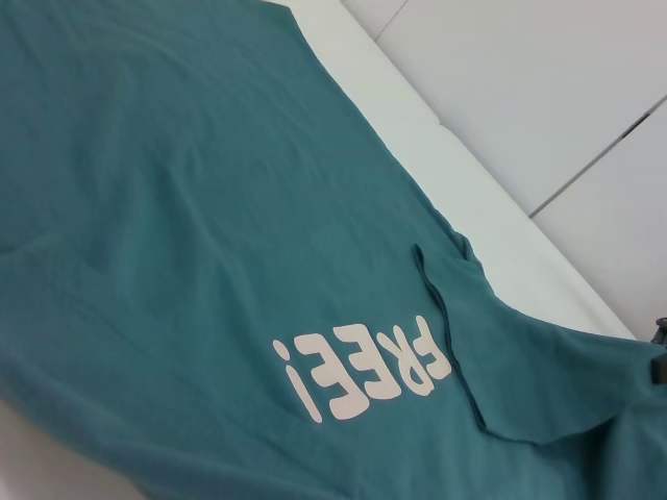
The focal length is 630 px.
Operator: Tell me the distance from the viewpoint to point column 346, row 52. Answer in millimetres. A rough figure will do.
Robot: 885 mm.
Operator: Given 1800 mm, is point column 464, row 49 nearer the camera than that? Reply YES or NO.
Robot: YES.
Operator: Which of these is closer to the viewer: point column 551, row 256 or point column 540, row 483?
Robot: Point column 540, row 483.
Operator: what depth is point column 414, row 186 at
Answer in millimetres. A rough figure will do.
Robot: 665 mm.
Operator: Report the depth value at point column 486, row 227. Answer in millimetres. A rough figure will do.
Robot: 759 mm.
